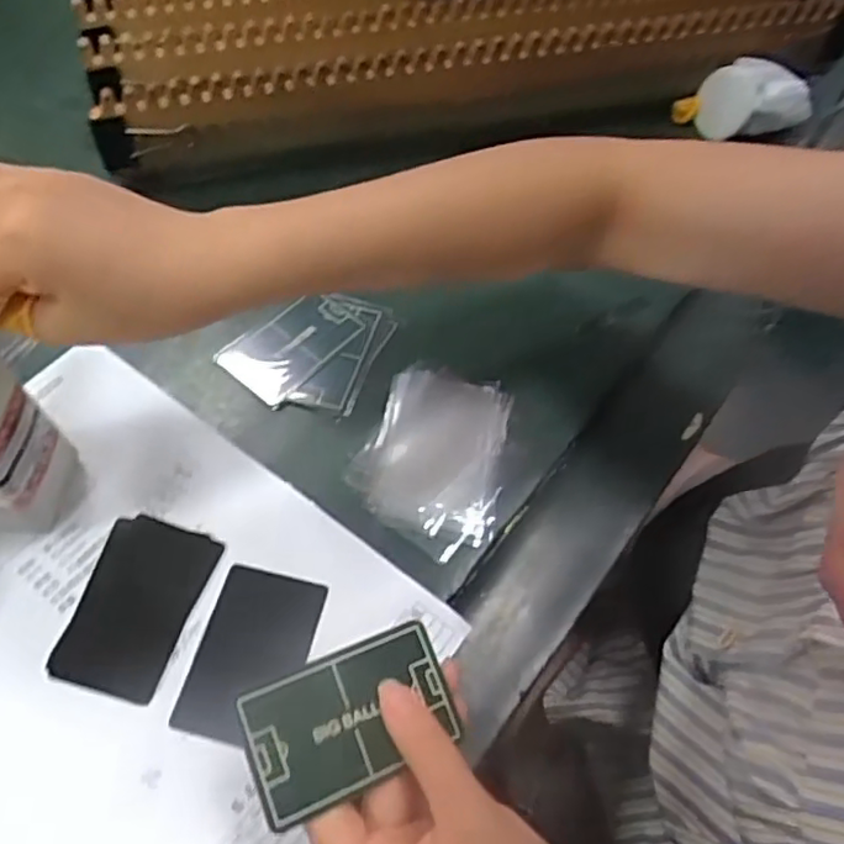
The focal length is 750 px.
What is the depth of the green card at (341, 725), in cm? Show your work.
Endpoints: (249, 768), (444, 675)
Physical size: about 8.7 cm
Size in pixels = sqrt((444 - 249)^2 + (768 - 675)^2) = 216 px
Depth = focal length * physical size / size in pixels = 750 * 8.7 / 216 = 30.2 cm
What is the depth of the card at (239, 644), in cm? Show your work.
Endpoints: (283, 576), (218, 741)
Physical size: about 9.0 cm
Size in pixels = sqrt((283 - 218)^2 + (741 - 576)^2) = 177 px
Depth = focal length * physical size / size in pixels = 750 * 9.0 / 177 = 38.1 cm
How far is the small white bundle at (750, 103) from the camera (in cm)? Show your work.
Endpoints: (672, 109), (810, 89)
Physical size: about 11.0 cm
Size in pixels = sqrt((810 - 672)^2 + (109 - 89)^2) = 139 px
Depth = focal length * physical size / size in pixels = 750 * 11.0 / 139 = 59.4 cm
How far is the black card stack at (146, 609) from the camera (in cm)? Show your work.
Endpoints: (176, 525), (95, 691)
Physical size: about 9.5 cm
Size in pixels = sqrt((176 - 95)^2 + (691 - 525)^2) = 185 px
Depth = focal length * physical size / size in pixels = 750 * 9.5 / 185 = 38.5 cm
